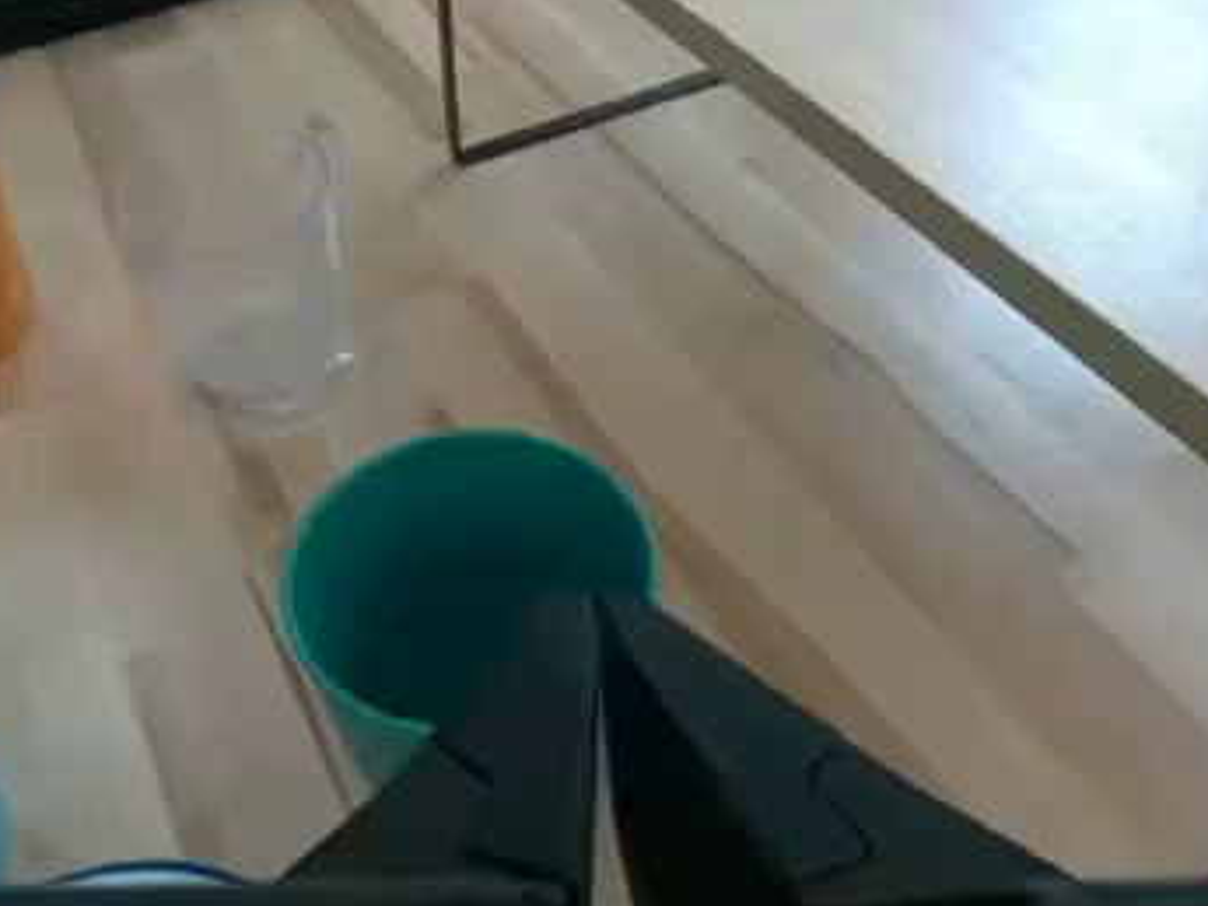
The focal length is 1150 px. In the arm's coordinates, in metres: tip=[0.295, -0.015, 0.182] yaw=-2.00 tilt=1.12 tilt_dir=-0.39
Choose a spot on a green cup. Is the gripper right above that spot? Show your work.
Green cup: pixel (453, 575)
Spot straight below the gripper: below the image
Gap right in the image ≈ -0.037 m
Gap up in the image ≈ 0.110 m
Image right, in the arm's axes = (cos(yaw), sin(yaw)) = (cos(-2.00), sin(-2.00)) = (-0.416, -0.909)
Image up, in the arm's axes = (-sin(yaw), cos(yaw)) = (0.909, -0.416)
Move = gap right × image right + gap up × image up = -0.037 × (-0.416, -0.909) + 0.110 × (0.909, -0.416) = (0.115, -0.012) m
New position = tip + move = (0.295, -0.015) + (0.115, -0.012) = (0.410, -0.027) m
Length of the move = √(0.115² + (-0.012)²) = 0.116 m
Lined up (within 0.02 m)? 0.116 ≥ 0.02, so no
